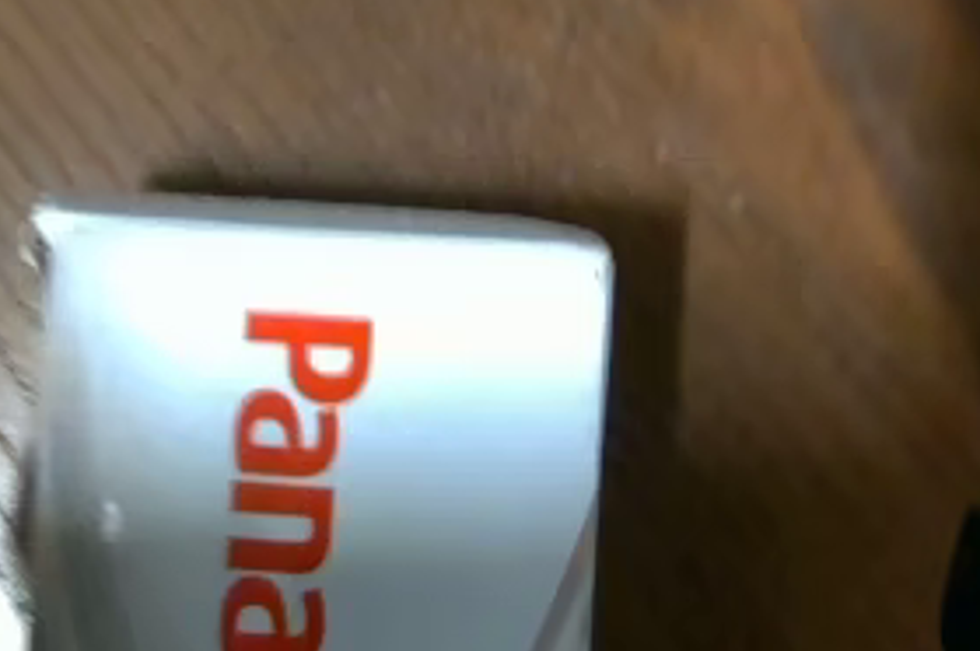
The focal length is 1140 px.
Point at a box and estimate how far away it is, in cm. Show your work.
Location: (309, 488)
Opposite edges: (29, 522), (592, 542)
Size in the image = √((592 - 29)² + (542 - 522)²) = 563 px
Physical size ≈ 4.6 cm
Distance = focal length × physical size / size in the image = 1140 × 4.6 / 563 = 9.3 cm
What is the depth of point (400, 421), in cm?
9.1
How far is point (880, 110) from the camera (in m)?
0.116
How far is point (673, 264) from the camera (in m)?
0.117
